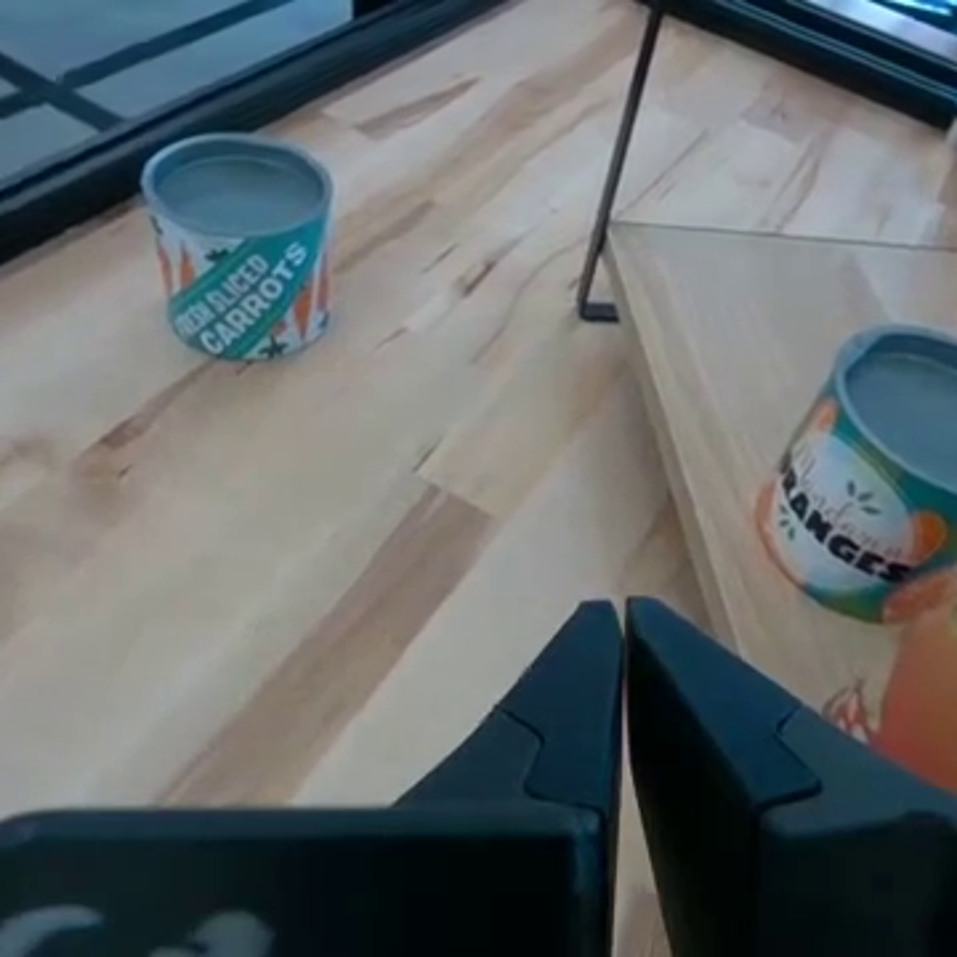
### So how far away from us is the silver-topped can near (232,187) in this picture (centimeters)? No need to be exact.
31cm

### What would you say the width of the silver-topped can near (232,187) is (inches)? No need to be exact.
2in

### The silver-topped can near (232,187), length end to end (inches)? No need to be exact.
3in

